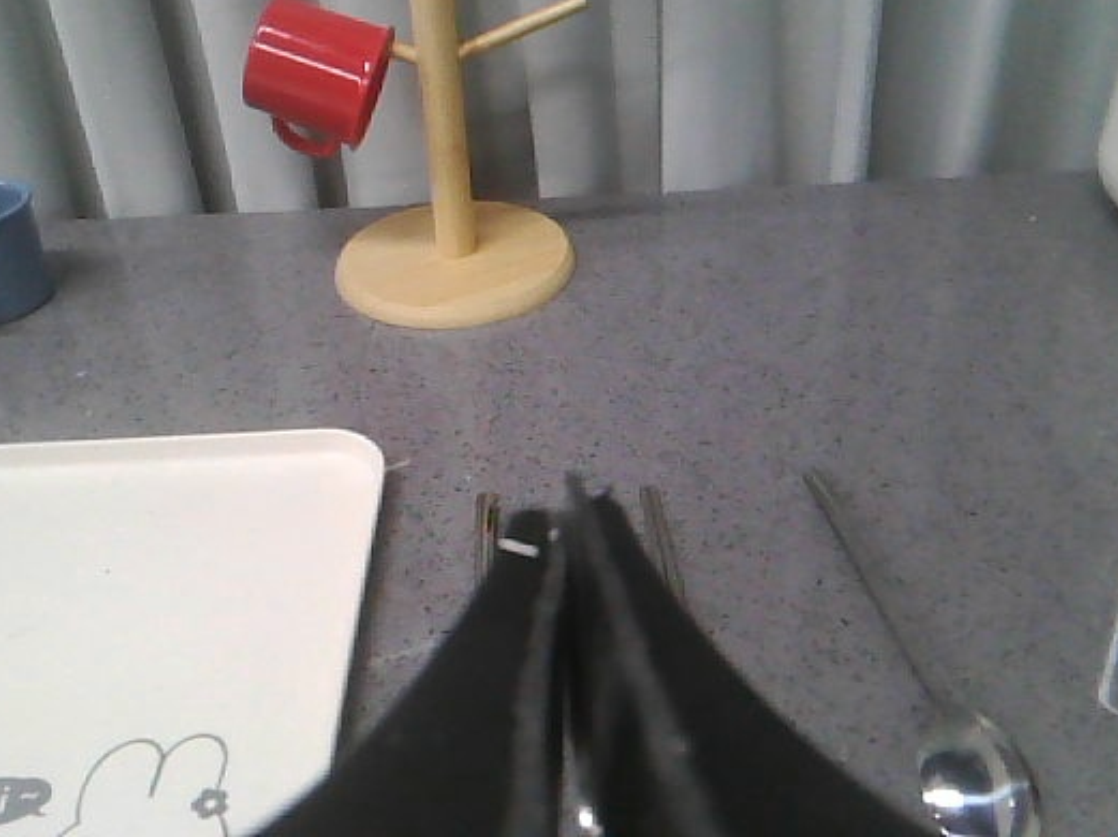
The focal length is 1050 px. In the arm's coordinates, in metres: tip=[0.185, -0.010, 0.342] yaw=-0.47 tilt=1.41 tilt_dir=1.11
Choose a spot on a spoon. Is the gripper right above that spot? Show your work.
Spoon: pixel (979, 793)
Spot straight below the gripper: below the image
Gap right in the image ≈ 0.114 m
Gap up in the image ≈ 0.136 m
Image right, in the arm's axes = (cos(yaw), sin(yaw)) = (cos(-0.47), sin(-0.47)) = (0.892, -0.453)
Image up, in the arm's axes = (-sin(yaw), cos(yaw)) = (0.453, 0.892)
Move = gap right × image right + gap up × image up = 0.114 × (0.892, -0.453) + 0.136 × (0.453, 0.892) = (0.163, 0.070) m
New position = tip + move = (0.185, -0.010) + (0.163, 0.070) = (0.348, 0.060) m
Length of the move = √(0.163² + 0.070²) = 0.177 m
Lined up (within 0.02 m)? 0.177 ≥ 0.02, so no
